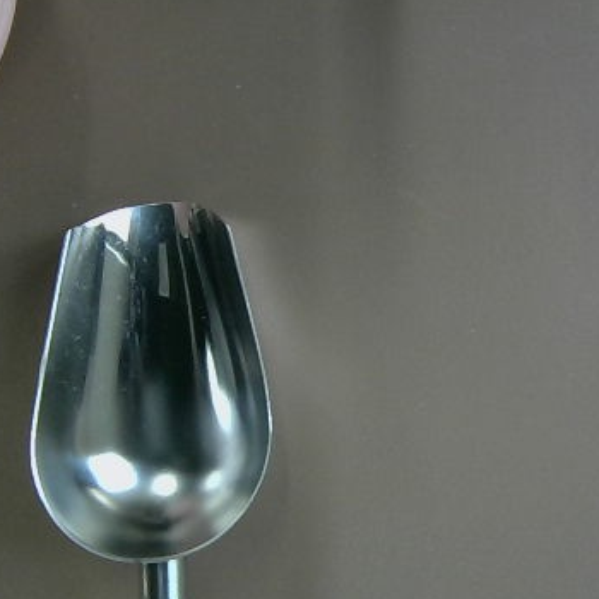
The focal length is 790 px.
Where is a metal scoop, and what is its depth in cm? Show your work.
Pixel: (149, 433)
Endpoints: (31, 446), (261, 479)
Size in pixels = √((261 - 31)² + (479 - 446)²) = 232 px
Physical size ≈ 9.3 cm
Distance from the camera = focal length × physical size / size in pixels = 790 × 9.3 / 232 = 31.7 cm
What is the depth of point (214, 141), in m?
0.345
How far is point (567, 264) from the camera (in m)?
0.347
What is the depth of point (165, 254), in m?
0.334
